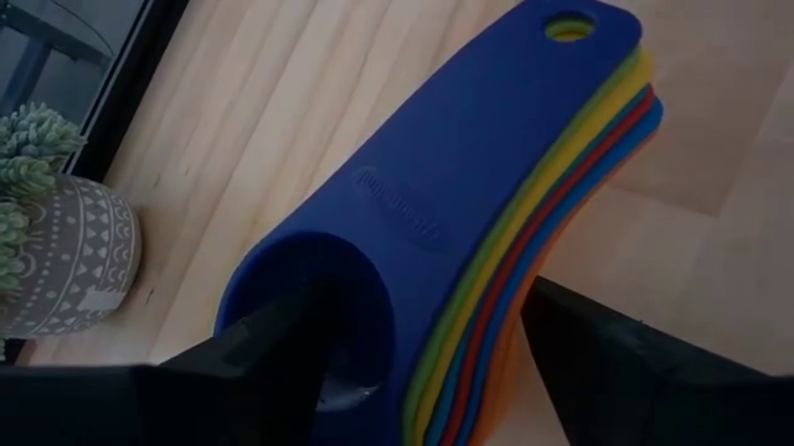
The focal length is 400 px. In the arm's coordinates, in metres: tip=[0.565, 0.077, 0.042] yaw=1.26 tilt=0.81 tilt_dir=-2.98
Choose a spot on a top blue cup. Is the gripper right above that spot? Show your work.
Top blue cup: at (330, 297)
Going straight down, the gripper lands at: (436, 297)
Error right in the picture ≈ -0.018 m
Error up in the picture ≈ -0.003 m
Picture right, in the arm's axes = (cos(yaw), sin(yaw)) = (cos(1.26), sin(1.26)) = (0.306, 0.952)
Picture up, in the arm's axes = (-sin(yaw), cos(yaw)) = (-0.952, 0.306)
Move = error right * picture right + error up * picture up = -0.018 * (0.306, 0.952) + (-0.003) * (-0.952, 0.306) = (-0.003, -0.018) m
New position = tip + move = (0.565, 0.077) + (-0.003, -0.018) = (0.562, 0.059) m
Distance to move = sqrt((-0.003)^2 + (-0.018)^2) = 0.018 m
Lined up (within 0.02 m)? 0.018 < 0.02, so yes
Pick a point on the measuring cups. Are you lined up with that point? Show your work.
Measuring cups: at (498, 186)
Going straight down, the gripper lands at: (436, 297)
Error right in the picture ≈ 0.025 m
Error up in the picture ≈ 0.014 m
Picture right, in the arm's axes = (cos(yaw), sin(yaw)) = (cos(1.26), sin(1.26)) = (0.306, 0.952)
Picture up, in the arm's axes = (-sin(yaw), cos(yaw)) = (-0.952, 0.306)
Move = error right * picture right + error up * picture up = 0.025 * (0.306, 0.952) + 0.014 * (-0.952, 0.306) = (-0.006, 0.028) m
New position = tip + move = (0.565, 0.077) + (-0.006, 0.028) = (0.559, 0.105) m
Distance to move = sqrt((-0.006)^2 + 0.028^2) = 0.029 m
Lined up (within 0.02 m)? 0.029 >= 0.02, so no
